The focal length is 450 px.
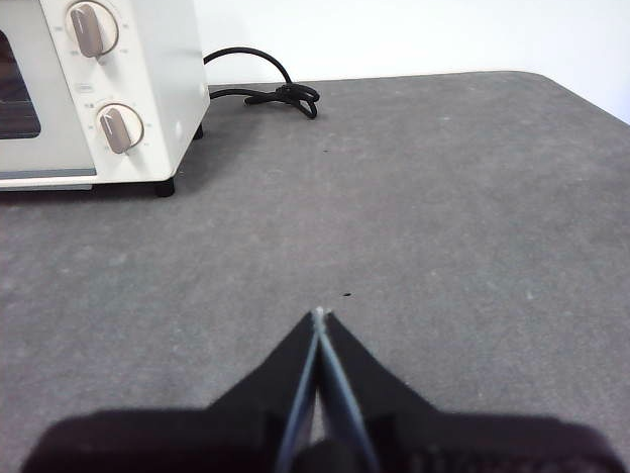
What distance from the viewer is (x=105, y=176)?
15.69 inches

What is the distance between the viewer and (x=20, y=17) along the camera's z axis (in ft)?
1.07

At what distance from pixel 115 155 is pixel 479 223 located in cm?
31.0

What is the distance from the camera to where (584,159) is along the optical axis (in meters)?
0.47

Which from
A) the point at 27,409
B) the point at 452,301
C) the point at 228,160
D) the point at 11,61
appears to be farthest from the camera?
the point at 228,160

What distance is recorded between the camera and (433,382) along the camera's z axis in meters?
0.25

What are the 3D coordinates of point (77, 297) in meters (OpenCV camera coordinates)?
(-0.165, 0.042, 0.320)

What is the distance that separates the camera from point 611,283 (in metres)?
0.32

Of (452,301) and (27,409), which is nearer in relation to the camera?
(27,409)

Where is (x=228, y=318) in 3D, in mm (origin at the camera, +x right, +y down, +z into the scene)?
(-56, 54, 298)

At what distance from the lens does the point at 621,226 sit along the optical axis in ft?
1.22

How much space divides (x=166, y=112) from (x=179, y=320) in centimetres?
19.3

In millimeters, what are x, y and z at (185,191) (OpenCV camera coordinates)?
(-126, -44, 444)

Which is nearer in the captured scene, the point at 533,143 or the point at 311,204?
the point at 311,204

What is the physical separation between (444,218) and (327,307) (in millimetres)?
147

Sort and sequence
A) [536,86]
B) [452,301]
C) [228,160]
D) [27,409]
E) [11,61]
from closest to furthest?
[27,409], [452,301], [11,61], [228,160], [536,86]

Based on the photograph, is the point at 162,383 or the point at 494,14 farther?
the point at 494,14

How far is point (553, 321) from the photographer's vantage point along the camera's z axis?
0.29m

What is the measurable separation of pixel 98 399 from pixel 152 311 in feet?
0.22

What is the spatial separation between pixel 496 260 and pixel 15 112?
39.4cm

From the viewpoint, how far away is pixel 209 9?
690 millimetres

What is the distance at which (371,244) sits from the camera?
363 mm

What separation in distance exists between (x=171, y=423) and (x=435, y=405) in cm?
21.3
